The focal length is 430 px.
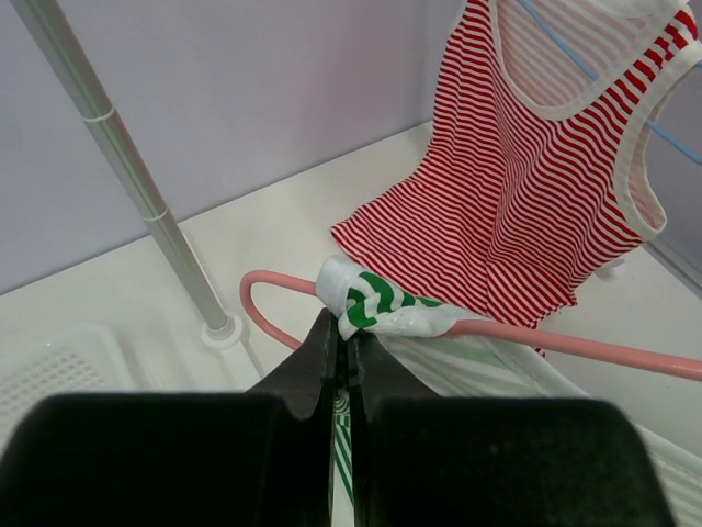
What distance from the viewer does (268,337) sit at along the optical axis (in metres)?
0.563

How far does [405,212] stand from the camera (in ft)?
2.177

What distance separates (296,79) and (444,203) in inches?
11.11

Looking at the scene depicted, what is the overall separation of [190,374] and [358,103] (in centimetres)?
46.7

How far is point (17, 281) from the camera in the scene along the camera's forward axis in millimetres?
613

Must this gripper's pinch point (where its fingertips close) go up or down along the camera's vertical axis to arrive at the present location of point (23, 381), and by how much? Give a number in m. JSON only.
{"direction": "down", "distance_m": 0.105}

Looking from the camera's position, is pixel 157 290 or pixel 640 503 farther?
pixel 157 290

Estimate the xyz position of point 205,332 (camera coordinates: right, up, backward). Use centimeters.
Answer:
(-18.5, -8.1, -53.8)

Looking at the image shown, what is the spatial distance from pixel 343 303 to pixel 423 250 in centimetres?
50.8

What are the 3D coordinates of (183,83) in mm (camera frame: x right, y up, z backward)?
(-204, 221, -511)

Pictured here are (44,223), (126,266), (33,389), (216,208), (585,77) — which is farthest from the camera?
(216,208)

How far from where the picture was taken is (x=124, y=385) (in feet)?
1.407

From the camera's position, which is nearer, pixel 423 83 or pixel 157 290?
pixel 157 290

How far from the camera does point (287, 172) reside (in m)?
0.712

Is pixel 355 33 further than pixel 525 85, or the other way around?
pixel 355 33

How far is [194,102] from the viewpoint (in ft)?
1.760

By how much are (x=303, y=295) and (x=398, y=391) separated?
20.48 inches

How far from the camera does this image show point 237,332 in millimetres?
543

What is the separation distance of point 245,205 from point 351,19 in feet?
1.027

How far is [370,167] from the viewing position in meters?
0.723

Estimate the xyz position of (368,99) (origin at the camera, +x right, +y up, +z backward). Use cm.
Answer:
(2.4, 26.5, -67.4)

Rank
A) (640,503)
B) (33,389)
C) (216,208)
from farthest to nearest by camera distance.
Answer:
(216,208)
(33,389)
(640,503)

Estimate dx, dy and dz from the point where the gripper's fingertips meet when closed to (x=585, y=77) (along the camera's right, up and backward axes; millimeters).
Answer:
(195, 177, -202)

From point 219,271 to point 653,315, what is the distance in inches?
23.49

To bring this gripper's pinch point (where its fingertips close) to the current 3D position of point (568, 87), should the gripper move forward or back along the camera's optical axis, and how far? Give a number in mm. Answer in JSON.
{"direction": "forward", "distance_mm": 223}

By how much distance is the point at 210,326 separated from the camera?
0.518m

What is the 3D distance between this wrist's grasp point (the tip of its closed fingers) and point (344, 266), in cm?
2.4
